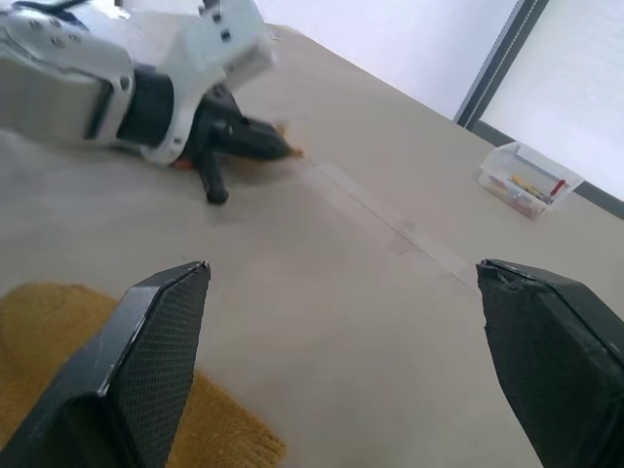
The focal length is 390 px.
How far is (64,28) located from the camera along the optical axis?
21.8cm

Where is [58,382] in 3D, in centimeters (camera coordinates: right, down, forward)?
(-3.7, 2.2, 5.7)

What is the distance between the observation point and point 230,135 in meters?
0.304

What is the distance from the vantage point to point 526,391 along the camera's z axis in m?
0.075

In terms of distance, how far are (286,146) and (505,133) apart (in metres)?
0.622

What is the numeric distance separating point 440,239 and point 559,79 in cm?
57.4

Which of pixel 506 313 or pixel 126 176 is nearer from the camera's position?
pixel 506 313

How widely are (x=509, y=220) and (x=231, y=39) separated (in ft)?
1.178

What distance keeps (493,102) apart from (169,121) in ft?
2.401

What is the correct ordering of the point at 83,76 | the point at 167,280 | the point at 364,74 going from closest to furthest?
the point at 167,280
the point at 83,76
the point at 364,74

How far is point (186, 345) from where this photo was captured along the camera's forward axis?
0.275ft

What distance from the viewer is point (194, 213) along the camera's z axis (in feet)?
0.928

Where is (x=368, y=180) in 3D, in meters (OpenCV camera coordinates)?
(0.066, -0.057, 0.409)

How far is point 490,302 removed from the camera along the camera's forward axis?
92mm

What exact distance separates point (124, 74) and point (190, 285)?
21.0 centimetres

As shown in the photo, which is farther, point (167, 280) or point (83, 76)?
point (83, 76)

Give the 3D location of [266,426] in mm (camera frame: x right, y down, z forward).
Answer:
(-19, 92, 182)

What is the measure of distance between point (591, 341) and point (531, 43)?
86.3 centimetres

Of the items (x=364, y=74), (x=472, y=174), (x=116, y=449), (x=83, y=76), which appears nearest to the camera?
(x=116, y=449)

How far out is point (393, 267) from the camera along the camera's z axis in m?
0.308

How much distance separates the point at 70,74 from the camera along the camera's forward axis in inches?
8.60

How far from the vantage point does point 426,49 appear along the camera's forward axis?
33.28 inches

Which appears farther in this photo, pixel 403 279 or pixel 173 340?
pixel 403 279
